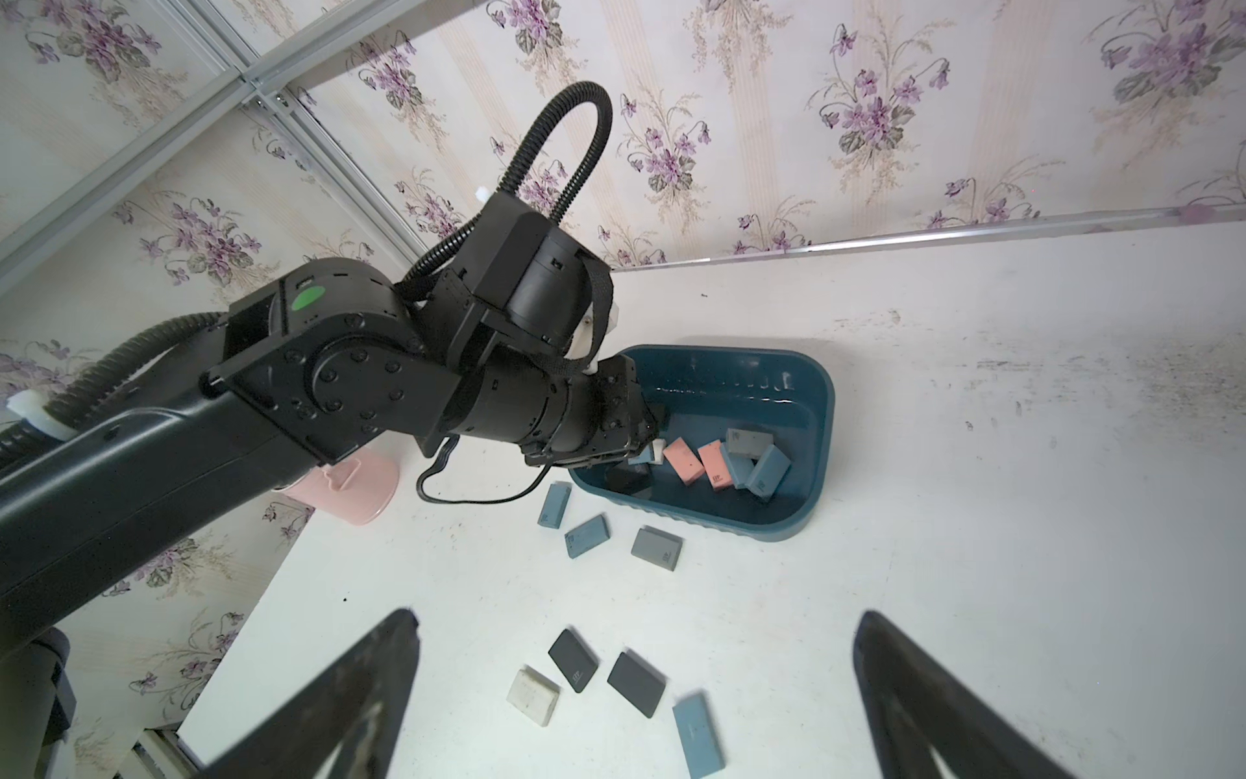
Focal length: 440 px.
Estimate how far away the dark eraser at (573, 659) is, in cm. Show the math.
True size ≈ 4.4 cm
Edge pixels: (557, 639), (589, 680)
Size in pixels = sqrt((589 - 557)^2 + (680 - 639)^2) = 52 px
Depth = focal length * true size / size in pixels = 440 * 4.4 / 52 = 37.2 cm
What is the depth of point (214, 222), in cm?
59.9
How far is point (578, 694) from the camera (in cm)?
38.4
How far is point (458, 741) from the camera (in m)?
0.402
